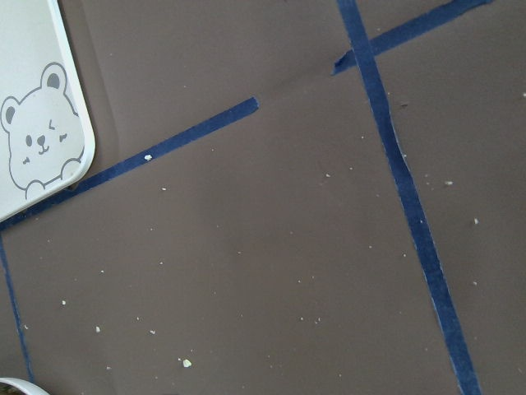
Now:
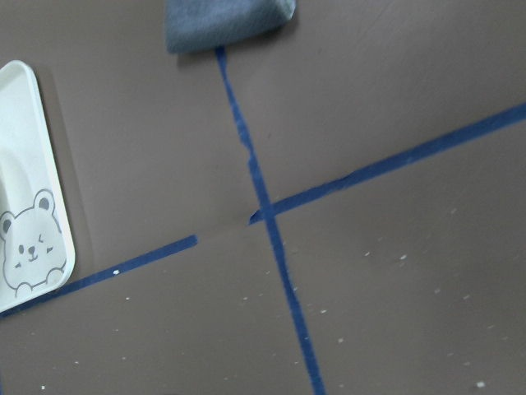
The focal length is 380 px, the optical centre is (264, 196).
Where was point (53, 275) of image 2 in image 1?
[68, 168]
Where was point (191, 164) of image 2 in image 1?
[249, 0]
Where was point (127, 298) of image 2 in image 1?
[163, 188]
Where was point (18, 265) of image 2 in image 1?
[26, 160]
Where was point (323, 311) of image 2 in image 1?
[448, 183]
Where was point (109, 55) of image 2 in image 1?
out of view
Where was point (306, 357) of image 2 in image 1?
[419, 247]
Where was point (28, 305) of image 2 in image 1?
[41, 208]
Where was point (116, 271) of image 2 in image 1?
[148, 157]
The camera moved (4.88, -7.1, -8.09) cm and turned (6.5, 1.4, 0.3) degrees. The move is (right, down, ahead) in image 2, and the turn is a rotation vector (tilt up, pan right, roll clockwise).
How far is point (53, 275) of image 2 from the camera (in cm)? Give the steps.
Same point in image 1: (68, 168)
Lens distortion: small
Without the rotation = (68, 168) rotated by (-6.5, -1.4, -0.3) degrees = (56, 212)
Disparity in y = 212 − 275 = -63 px
Pixels from centre = 212 − 196 = 16 px
Depth = (focal length × move down − pixels from centre × move ahead) ÷ disparity = (380 × (-7.1) − 16 × (-8.09)) ÷ (-63) = (-2698 − (-129.44)) ÷ (-63) = -2568.56 ÷ (-63) = 40.8 cm
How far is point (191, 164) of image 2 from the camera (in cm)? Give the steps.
Same point in image 1: (249, 0)
Lens distortion: small
Without the rotation = (249, 0) rotated by (-6.5, -1.4, -0.3) degrees = (240, 52)
Disparity in y = 52 − 164 = -112 px
Pixels from centre = 52 − 196 = -144 px
Depth = (focal length × move down − pixels from centre × move ahead) ÷ disparity = (380 × (-7.1) − (-144) × (-8.09)) ÷ (-112) = (-2698 − 1164.96) ÷ (-112) = -3862.96 ÷ (-112) = 34.5 cm
